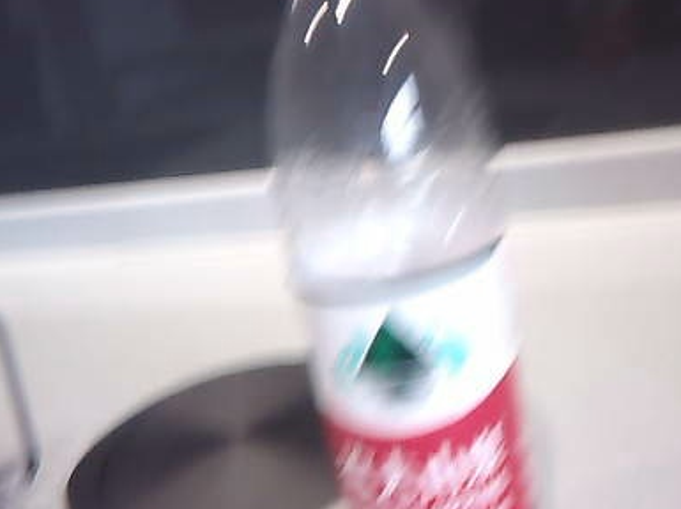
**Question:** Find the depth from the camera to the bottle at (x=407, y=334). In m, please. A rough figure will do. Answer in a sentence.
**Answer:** From the viewpoint of this photo, the bottle at (x=407, y=334) is 0.20 m away.

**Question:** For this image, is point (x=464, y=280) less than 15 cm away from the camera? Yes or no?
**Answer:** No.

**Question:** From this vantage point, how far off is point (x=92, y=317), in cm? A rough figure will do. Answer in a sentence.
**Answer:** The camera is separated from point (x=92, y=317) by 62 cm.

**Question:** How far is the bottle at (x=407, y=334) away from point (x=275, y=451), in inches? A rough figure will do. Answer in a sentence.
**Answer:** The distance separating the bottle at (x=407, y=334) and point (x=275, y=451) is roughly 8 in.

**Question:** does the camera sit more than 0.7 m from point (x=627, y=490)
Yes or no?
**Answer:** No.

